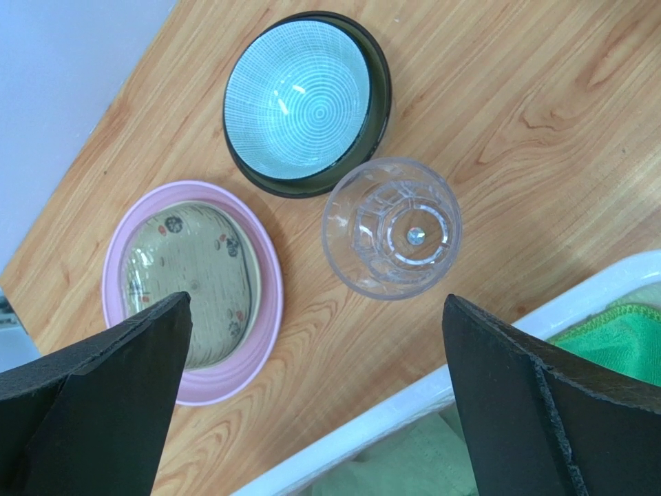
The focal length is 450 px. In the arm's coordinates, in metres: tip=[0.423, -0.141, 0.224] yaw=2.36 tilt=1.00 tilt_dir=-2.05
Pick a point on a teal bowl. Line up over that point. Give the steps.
Teal bowl: at (298, 98)
Spot straight below the gripper: (435, 292)
Gap right in the image ≈ -0.099 m
Gap up in the image ≈ 0.152 m
Image right, in the arm's axes = (cos(yaw), sin(yaw)) = (cos(2.36), sin(2.36)) = (-0.710, 0.704)
Image up, in the arm's axes = (-sin(yaw), cos(yaw)) = (-0.704, -0.710)
Move = gap right * image right + gap up * image up = -0.099 * (-0.710, 0.704) + 0.152 * (-0.704, -0.710) = (-0.037, -0.178) m
Goal = tip + move = (0.423, -0.141) + (-0.037, -0.178) = (0.386, -0.319) m
Distance to move = sqrt((-0.037)^2 + (-0.178)^2) = 0.182 m
Lined up to begin with (within 0.02 m)? 0.182 >= 0.02, so no
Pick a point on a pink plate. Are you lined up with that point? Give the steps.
Pink plate: at (266, 331)
Spot straight below the gripper: (435, 292)
Gap right in the image ≈ -0.132 m
Gap up in the image ≈ -0.034 m
Image right, in the arm's axes = (cos(yaw), sin(yaw)) = (cos(2.36), sin(2.36)) = (-0.710, 0.704)
Image up, in the arm's axes = (-sin(yaw), cos(yaw)) = (-0.704, -0.710)
Move = gap right * image right + gap up * image up = -0.132 * (-0.710, 0.704) + (-0.034) * (-0.704, -0.710) = (0.118, -0.069) m
Goal = tip + move = (0.423, -0.141) + (0.118, -0.069) = (0.541, -0.210) m
Distance to move = sqrt(0.118^2 + (-0.069)^2) = 0.137 m
Lined up (within 0.02 m)? 0.137 >= 0.02, so no
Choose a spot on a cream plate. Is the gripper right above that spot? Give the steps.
Cream plate: at (192, 269)
Spot straight below the gripper: (435, 292)
Gap right in the image ≈ -0.217 m
Gap up in the image ≈ 0.017 m
Image right, in the arm's axes = (cos(yaw), sin(yaw)) = (cos(2.36), sin(2.36)) = (-0.710, 0.704)
Image up, in the arm's axes = (-sin(yaw), cos(yaw)) = (-0.704, -0.710)
Move = gap right * image right + gap up * image up = -0.217 * (-0.710, 0.704) + 0.017 * (-0.704, -0.710) = (0.142, -0.165) m
Goal = tip + move = (0.423, -0.141) + (0.142, -0.165) = (0.565, -0.306) m
Distance to move = sqrt(0.142^2 + (-0.165)^2) = 0.218 m
Lined up (within 0.02 m)? 0.218 >= 0.02, so no
